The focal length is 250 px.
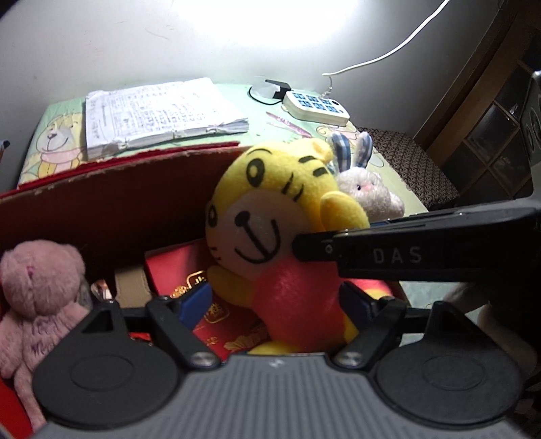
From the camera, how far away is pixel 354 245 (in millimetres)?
103

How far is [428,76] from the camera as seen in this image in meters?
0.876

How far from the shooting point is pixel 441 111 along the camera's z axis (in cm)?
111.9

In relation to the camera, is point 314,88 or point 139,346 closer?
point 139,346

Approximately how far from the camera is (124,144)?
0.301m

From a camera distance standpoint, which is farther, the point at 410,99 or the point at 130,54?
the point at 410,99

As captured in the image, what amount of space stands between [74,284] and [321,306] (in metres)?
0.164

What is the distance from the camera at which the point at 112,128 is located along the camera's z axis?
304 millimetres

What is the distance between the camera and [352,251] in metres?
0.104

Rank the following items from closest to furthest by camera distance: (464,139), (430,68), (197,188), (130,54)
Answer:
(197,188) → (130,54) → (430,68) → (464,139)

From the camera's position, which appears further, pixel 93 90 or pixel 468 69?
pixel 468 69

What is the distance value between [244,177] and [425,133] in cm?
148.8

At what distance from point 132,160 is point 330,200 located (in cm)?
13.7

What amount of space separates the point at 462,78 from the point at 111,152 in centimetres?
157.7

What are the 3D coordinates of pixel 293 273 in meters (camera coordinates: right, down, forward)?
(0.009, 0.031, 0.156)

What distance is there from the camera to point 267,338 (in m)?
0.187

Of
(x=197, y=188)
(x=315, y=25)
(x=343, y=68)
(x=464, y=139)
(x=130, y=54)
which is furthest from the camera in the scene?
(x=464, y=139)

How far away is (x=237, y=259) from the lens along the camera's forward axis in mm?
170

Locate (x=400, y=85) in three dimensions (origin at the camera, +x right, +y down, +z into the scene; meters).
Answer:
(0.522, -0.593, 0.867)

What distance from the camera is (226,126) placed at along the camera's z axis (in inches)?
15.98

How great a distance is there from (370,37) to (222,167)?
2.467 feet

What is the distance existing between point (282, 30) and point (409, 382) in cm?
67.4

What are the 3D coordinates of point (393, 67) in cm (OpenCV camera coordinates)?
(44.2, -60.4, 75.7)
